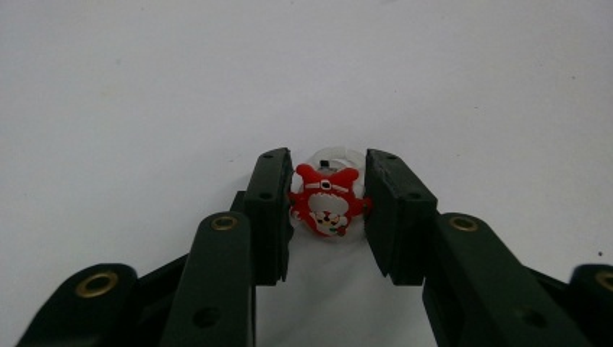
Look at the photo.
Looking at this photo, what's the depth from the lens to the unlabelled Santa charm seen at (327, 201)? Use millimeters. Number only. 88
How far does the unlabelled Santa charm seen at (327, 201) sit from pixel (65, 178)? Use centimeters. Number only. 10.0
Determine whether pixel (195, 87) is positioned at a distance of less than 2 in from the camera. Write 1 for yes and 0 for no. 0
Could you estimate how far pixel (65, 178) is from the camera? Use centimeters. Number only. 11.6
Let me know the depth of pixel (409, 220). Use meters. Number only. 0.075
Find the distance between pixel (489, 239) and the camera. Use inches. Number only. 2.6
